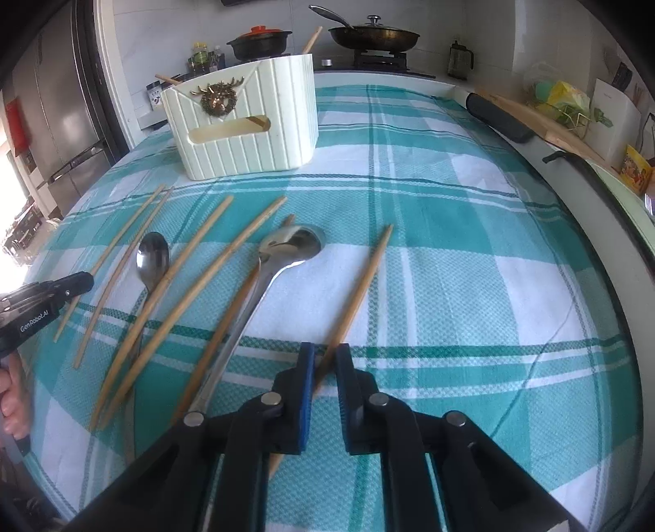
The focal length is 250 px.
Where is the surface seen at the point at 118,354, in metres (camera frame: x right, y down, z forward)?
(-0.137, 0.048, 0.121)

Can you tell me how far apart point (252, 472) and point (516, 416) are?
0.133m

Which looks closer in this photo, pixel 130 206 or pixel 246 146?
pixel 246 146

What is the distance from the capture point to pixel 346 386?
8.6 centimetres

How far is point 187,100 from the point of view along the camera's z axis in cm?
17.3

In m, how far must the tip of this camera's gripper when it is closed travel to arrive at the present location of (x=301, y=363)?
0.030

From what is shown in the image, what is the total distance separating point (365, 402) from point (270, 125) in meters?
0.239

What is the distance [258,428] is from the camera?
6.2 centimetres

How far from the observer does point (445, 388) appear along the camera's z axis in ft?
0.360

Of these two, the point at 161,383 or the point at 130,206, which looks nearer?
the point at 161,383

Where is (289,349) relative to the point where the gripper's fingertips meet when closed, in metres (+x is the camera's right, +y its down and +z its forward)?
(-0.019, -0.001, 0.002)

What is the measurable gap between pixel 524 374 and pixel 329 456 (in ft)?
0.387

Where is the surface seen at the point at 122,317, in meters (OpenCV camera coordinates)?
(-0.153, 0.026, 0.145)

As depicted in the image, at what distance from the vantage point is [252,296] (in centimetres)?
15.1

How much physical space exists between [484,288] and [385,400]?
0.115 meters

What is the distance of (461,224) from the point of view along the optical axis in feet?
0.596

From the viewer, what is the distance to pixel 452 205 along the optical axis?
0.197 m

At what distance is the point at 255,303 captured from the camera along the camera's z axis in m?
0.148

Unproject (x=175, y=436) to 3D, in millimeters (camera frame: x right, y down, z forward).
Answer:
(-44, 46, 55)

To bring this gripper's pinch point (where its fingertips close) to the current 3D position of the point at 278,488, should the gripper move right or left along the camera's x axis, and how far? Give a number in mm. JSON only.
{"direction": "left", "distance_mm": 22}

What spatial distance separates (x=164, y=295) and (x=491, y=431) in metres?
0.223

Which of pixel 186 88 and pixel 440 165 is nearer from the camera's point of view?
pixel 186 88

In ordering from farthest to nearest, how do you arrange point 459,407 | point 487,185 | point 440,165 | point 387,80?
point 387,80 → point 440,165 → point 487,185 → point 459,407

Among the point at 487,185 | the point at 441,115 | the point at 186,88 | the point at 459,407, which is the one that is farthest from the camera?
the point at 441,115

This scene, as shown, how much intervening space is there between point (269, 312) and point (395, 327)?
7.2 centimetres

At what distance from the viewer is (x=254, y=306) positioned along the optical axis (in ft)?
0.480

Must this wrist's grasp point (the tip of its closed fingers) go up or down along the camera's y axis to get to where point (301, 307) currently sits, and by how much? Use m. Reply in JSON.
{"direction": "up", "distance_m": 0.022}
